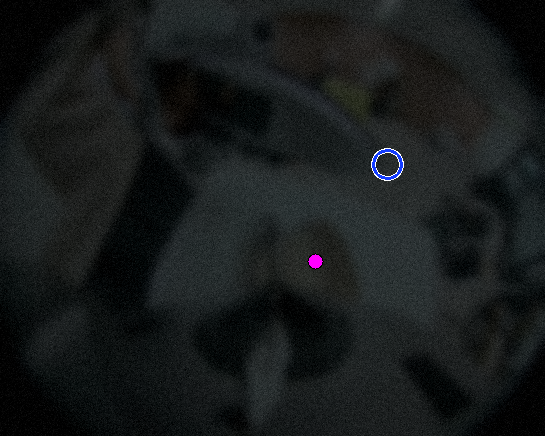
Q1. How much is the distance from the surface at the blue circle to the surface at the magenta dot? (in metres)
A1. 2.167 m.

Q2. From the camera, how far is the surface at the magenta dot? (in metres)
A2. 0.185 m.

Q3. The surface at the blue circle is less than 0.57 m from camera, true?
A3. No.

